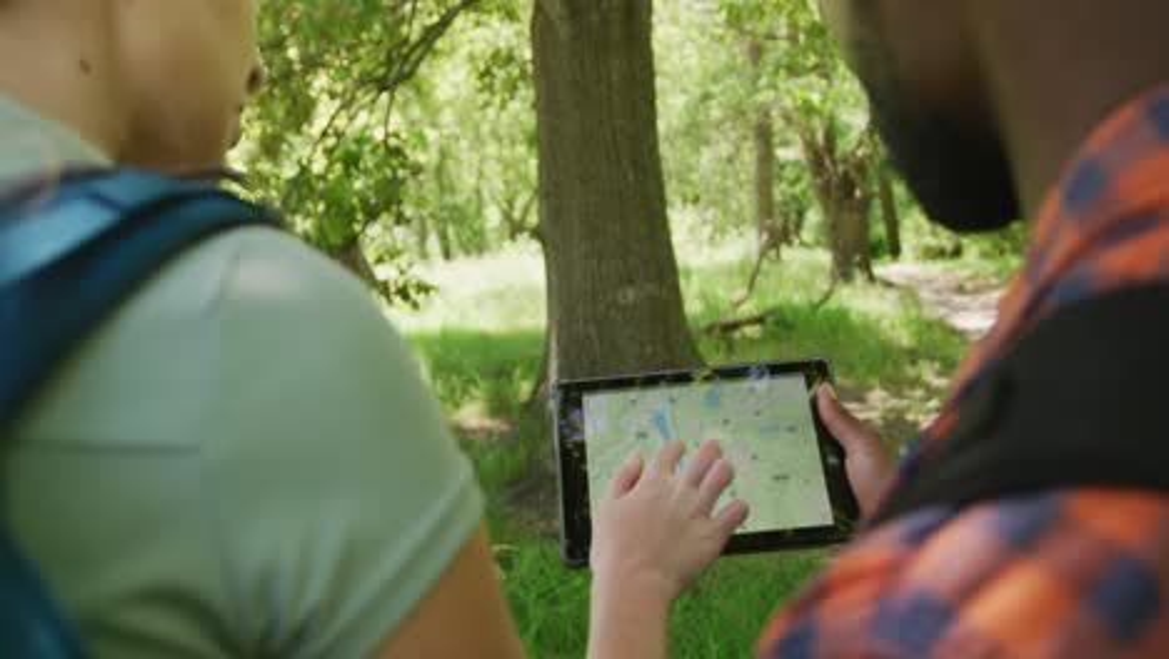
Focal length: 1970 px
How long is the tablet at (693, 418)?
0.24 meters

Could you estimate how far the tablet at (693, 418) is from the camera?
1.69 meters

